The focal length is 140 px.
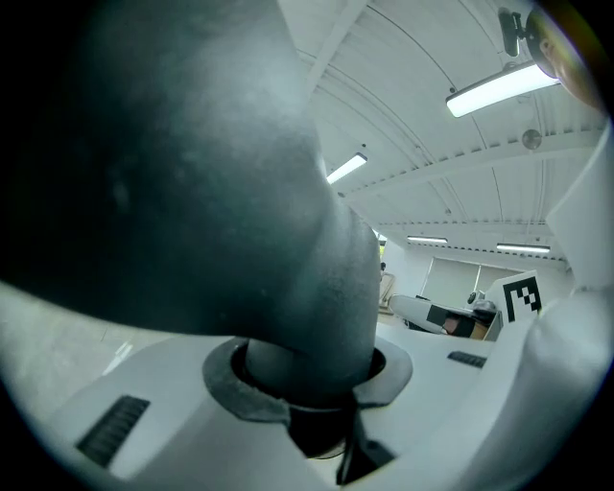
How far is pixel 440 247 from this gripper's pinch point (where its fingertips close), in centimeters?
684.2

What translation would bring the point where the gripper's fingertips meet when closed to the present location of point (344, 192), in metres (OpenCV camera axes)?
(1.051, -1.460, 3.743)

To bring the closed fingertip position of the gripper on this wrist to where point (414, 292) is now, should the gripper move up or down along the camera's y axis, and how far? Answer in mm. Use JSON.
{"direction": "down", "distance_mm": 1901}

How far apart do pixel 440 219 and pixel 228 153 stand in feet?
14.24

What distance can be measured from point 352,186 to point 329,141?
1.47 meters

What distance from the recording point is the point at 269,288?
8.1 centimetres

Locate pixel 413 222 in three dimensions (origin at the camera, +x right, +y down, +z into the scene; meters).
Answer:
(3.125, -0.610, 3.706)

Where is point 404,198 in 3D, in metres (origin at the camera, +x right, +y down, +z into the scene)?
(2.209, -1.014, 2.858)

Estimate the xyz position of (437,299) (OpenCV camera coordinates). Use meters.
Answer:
(4.852, 2.118, 4.088)

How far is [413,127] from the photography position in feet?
4.07

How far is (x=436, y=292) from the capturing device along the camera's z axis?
13.930 ft

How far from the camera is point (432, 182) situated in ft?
6.47

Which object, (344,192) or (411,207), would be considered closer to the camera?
(411,207)

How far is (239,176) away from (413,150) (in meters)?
2.51

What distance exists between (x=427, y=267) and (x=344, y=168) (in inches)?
210.93

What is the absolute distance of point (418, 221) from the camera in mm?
3474

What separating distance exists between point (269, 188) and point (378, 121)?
2.23m

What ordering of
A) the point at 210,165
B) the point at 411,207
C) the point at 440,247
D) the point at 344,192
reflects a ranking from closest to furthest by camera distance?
the point at 210,165
the point at 411,207
the point at 344,192
the point at 440,247

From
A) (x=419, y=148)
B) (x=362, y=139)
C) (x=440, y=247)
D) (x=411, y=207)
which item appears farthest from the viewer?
(x=440, y=247)

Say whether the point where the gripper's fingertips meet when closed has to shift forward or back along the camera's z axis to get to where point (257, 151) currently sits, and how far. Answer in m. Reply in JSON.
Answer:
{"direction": "back", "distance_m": 0.030}

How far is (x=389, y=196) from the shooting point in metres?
3.07

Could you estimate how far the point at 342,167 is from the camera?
2.24 meters

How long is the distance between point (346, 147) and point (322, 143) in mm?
436

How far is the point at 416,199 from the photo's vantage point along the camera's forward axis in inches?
105.54

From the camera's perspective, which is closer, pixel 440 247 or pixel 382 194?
pixel 382 194

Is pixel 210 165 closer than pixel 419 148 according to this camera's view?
Yes

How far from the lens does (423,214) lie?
3040 mm
